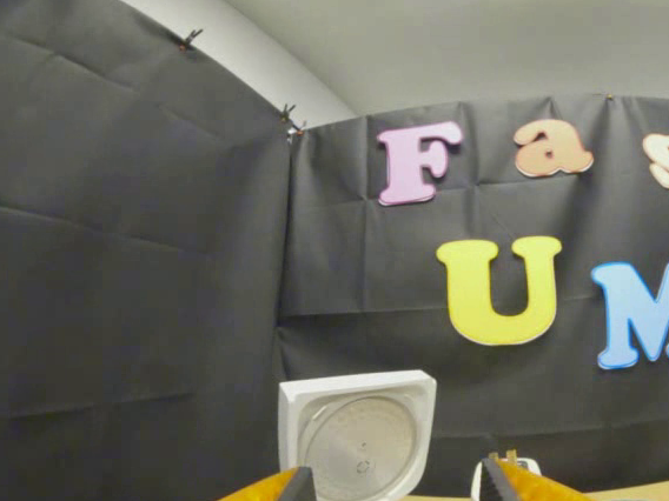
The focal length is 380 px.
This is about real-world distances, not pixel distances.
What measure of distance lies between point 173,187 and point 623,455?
143.6 centimetres

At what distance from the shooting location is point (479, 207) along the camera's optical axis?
1061 millimetres

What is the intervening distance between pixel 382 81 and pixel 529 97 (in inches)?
76.88

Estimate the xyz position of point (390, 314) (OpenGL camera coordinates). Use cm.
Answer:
(16.3, -21.2, -107.4)

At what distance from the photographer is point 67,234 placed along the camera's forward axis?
0.638 meters

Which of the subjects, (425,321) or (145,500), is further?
(425,321)

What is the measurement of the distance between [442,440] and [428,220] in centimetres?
74.1

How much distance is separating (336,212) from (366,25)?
1.896 meters

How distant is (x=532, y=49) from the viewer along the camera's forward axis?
2012 mm

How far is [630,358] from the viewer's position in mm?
706

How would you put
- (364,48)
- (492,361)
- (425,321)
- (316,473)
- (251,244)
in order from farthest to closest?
(364,48) > (251,244) > (425,321) > (492,361) > (316,473)

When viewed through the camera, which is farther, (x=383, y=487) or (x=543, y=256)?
(x=543, y=256)

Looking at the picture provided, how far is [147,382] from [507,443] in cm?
91.8

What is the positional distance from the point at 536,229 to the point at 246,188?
924mm

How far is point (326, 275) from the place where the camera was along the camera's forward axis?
1.224m

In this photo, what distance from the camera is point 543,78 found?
88.20 inches

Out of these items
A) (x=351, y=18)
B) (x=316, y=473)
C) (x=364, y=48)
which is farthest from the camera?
(x=364, y=48)

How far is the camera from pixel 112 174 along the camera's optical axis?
2.496ft

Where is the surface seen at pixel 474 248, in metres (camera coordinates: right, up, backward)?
(0.397, 0.012, -1.025)

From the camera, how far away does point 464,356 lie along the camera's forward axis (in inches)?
36.45

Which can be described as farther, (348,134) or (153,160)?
(348,134)

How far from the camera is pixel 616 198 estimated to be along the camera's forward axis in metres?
0.865

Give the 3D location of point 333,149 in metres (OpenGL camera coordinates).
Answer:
(-0.011, 0.452, -1.441)
